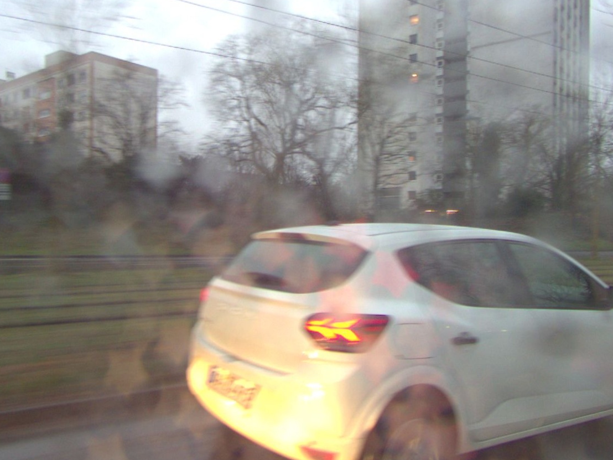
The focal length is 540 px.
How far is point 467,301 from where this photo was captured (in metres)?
3.32

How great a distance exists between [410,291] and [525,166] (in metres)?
54.2

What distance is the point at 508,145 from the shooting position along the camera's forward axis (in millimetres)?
42688

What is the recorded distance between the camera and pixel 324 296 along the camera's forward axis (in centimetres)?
267

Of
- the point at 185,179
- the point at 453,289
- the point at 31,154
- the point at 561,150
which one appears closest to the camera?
the point at 453,289

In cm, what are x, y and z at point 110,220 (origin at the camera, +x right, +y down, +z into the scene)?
(-983, -46, 2635)

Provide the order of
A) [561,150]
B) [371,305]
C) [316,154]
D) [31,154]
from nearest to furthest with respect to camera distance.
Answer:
[371,305], [31,154], [316,154], [561,150]

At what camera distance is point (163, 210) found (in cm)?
2894

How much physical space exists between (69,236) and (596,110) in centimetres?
2613

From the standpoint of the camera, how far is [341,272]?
2760 mm

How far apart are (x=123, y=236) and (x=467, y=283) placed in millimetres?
24278

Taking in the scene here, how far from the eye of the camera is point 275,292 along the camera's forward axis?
2.57 meters

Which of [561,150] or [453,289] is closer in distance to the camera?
[453,289]

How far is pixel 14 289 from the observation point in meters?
9.95

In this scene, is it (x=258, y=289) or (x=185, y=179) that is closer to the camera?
(x=258, y=289)

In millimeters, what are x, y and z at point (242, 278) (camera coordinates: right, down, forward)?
(-300, 218, 2518)

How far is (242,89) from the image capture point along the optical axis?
6.08 meters

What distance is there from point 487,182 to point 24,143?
120 ft

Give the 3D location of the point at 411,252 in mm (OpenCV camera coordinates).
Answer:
(586, 121, 3217)

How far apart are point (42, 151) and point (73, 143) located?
9.00 feet

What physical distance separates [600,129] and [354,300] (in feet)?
99.5

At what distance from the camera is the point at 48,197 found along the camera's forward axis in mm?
25938

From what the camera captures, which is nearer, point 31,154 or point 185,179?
point 31,154
